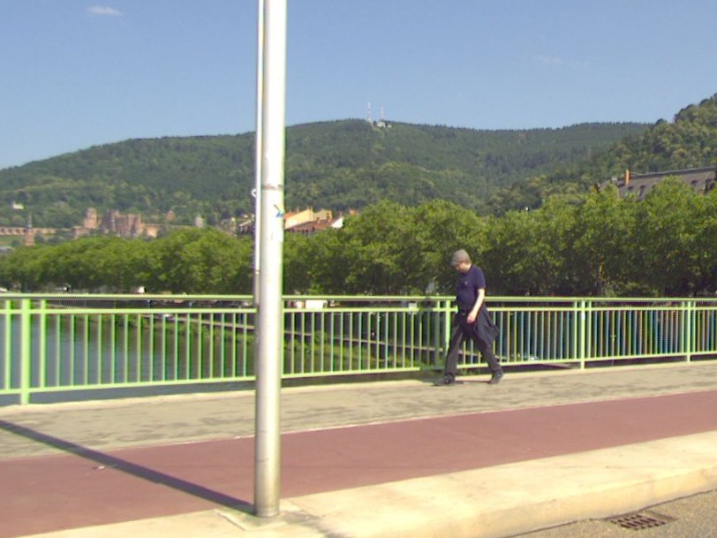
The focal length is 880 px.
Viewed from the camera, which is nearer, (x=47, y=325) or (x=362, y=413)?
(x=362, y=413)

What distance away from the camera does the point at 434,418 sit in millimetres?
8202

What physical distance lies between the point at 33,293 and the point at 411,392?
390cm

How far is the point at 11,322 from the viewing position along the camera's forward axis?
9182 millimetres

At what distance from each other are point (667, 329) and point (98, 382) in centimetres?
868

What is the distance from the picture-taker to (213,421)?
26.7ft

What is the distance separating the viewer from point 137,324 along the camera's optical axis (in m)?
9.55

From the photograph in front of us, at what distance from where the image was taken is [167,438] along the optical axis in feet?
24.2

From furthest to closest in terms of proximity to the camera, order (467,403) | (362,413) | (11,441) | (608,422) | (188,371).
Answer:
1. (188,371)
2. (467,403)
3. (362,413)
4. (608,422)
5. (11,441)

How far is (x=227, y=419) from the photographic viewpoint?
8.33m

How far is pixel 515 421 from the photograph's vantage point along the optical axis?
8.02 meters

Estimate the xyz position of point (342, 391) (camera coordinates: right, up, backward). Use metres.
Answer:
(-0.16, -1.32, -9.98)

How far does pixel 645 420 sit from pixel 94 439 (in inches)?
191

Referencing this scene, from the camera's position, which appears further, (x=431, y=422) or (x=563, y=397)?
(x=563, y=397)

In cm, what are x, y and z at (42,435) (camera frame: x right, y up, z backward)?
(-244, -128, -750)

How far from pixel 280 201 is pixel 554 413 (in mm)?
4412

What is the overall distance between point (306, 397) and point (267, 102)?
496cm

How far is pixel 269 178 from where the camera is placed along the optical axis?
17.1 ft

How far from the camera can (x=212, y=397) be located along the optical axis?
9.49 m

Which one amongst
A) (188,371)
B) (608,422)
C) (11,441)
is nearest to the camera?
(11,441)

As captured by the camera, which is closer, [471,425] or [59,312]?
[471,425]

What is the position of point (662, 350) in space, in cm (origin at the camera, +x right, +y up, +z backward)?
(493, -128, -1364)

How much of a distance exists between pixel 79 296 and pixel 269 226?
15.8 ft
